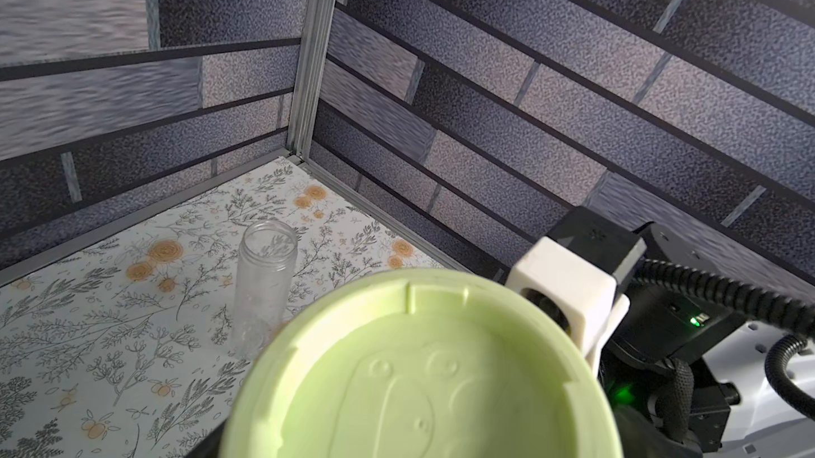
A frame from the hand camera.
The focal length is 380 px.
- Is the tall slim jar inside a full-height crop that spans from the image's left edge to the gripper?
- Yes.
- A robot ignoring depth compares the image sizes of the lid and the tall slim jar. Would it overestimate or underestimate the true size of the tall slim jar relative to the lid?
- Underestimate.
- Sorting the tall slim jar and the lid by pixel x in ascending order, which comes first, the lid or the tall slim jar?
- The tall slim jar.
